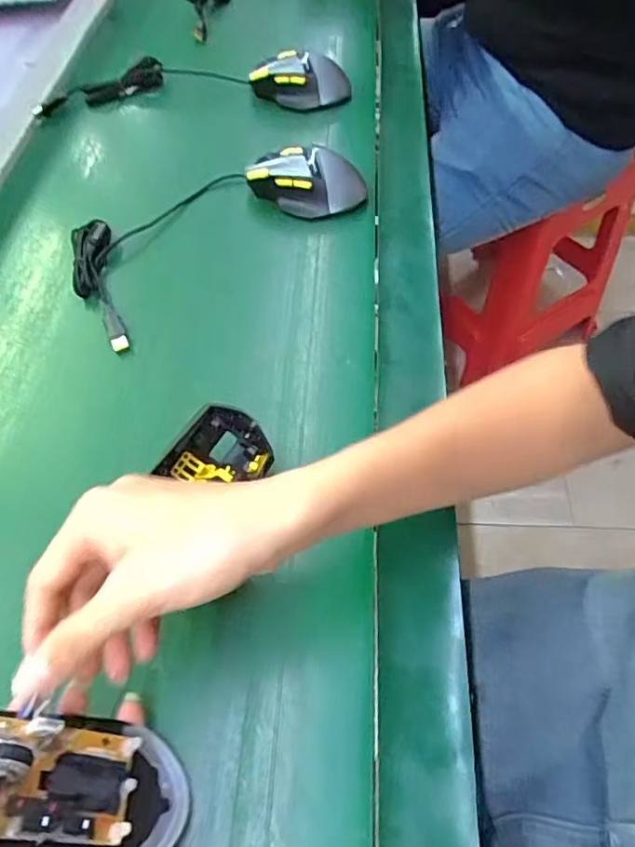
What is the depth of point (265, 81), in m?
0.61
